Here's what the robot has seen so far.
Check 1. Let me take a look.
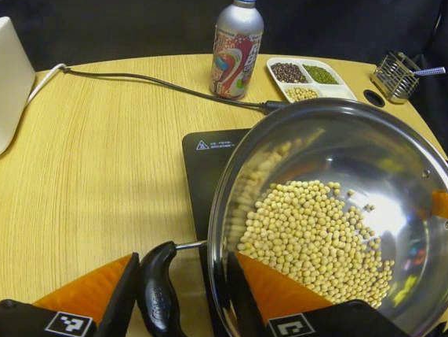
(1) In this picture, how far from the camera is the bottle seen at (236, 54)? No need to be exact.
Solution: 31 cm from the camera.
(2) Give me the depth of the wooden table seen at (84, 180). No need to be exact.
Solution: Depth: 26 cm.
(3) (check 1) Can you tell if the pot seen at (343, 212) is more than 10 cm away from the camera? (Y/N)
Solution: Y.
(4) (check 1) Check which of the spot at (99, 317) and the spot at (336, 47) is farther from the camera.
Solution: The spot at (336, 47) is more distant.
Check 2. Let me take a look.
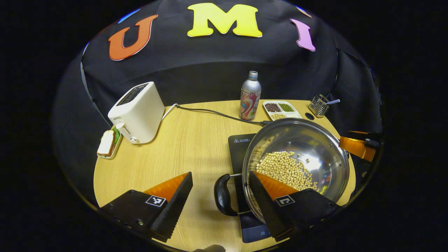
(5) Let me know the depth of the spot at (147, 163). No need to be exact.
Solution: Around 26 cm.
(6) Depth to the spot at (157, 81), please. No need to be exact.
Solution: It's about 44 cm away.
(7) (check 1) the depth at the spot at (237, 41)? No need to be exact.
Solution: 29 cm from the camera.
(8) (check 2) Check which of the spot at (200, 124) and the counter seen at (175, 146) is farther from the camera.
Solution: Probably the spot at (200, 124).
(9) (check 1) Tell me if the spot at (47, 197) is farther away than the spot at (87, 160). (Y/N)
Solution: N.
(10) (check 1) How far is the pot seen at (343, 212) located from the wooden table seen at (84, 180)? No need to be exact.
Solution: Around 29 cm.
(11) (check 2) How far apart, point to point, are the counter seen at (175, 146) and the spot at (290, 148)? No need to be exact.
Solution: Roughly 33 cm in a straight line.
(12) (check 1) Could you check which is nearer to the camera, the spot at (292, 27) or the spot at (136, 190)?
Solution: The spot at (136, 190) is nearer.
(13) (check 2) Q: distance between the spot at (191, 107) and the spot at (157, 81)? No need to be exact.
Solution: Estimated: 25 cm.
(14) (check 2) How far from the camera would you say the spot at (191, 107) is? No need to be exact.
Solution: I'd estimate 46 cm.
